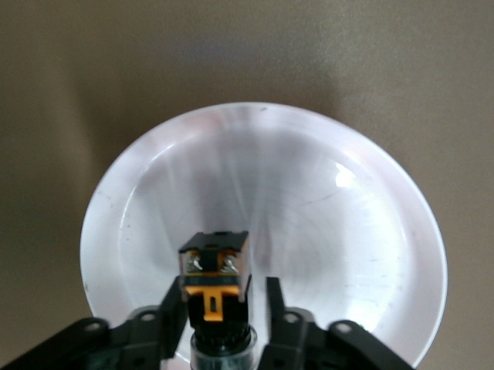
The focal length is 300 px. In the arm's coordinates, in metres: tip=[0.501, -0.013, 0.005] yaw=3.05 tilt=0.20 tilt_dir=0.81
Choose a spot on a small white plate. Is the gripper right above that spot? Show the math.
Small white plate: pixel (342, 225)
Spot straight below the gripper: (229, 294)
Error right in the picture ≈ 0.060 m
Error up in the picture ≈ 0.040 m
Picture right, in the arm's axes = (cos(yaw), sin(yaw)) = (cos(3.05), sin(3.05)) = (-0.996, 0.091)
Picture up, in the arm's axes = (-sin(yaw), cos(yaw)) = (-0.091, -0.996)
Move = error right × picture right + error up × picture up = 0.060 × (-0.996, 0.091) + 0.040 × (-0.091, -0.996) = (-0.063, -0.034) m
Goal = tip + move = (0.501, -0.013) + (-0.063, -0.034) = (0.438, -0.047) m
Distance to move = √((-0.063)² + (-0.034)²) = 0.072 m
Lined up (within 0.02 m)? 0.072 ≥ 0.02, so no
